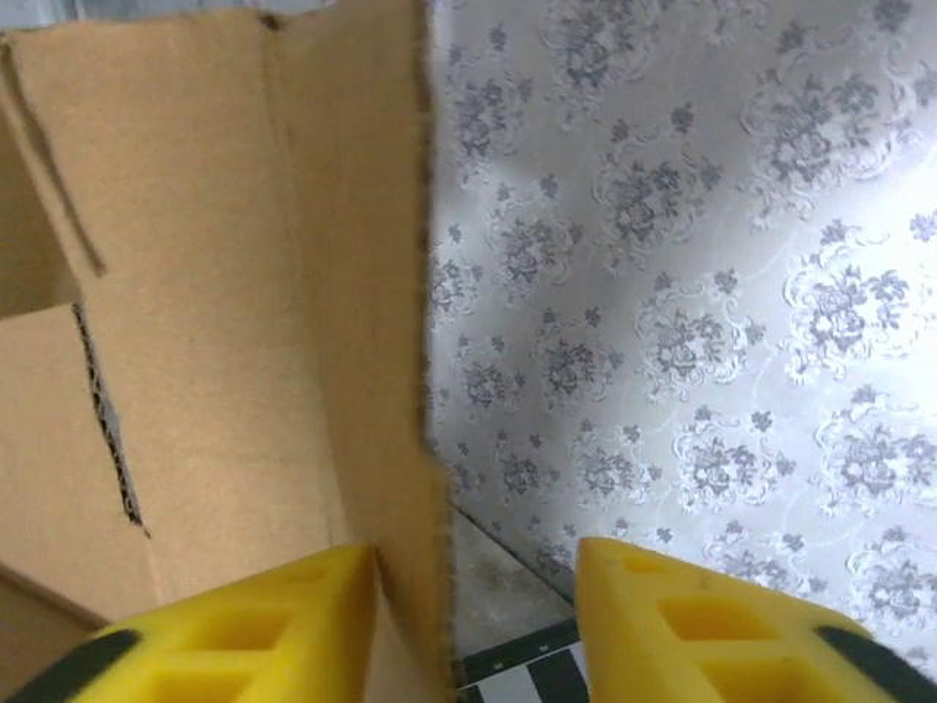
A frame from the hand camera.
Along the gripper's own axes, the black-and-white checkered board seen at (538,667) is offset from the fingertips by 5.1 centimetres right, 32.6 centimetres down and 21.7 centimetres forward.
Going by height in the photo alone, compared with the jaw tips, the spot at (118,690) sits lower.
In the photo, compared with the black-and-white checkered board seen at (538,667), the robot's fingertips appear higher.
